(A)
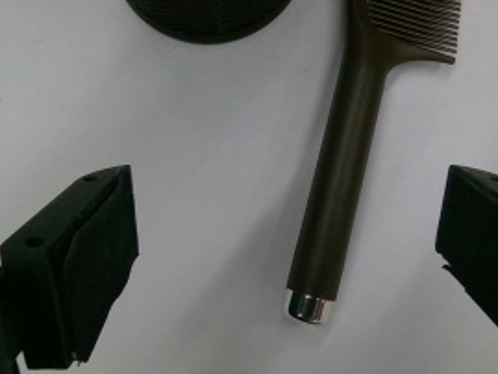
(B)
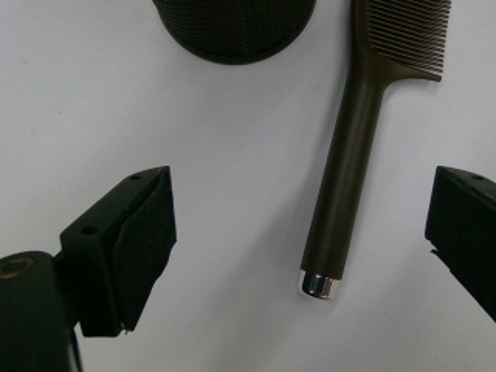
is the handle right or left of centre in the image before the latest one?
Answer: Right.
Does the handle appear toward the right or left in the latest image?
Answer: Right.
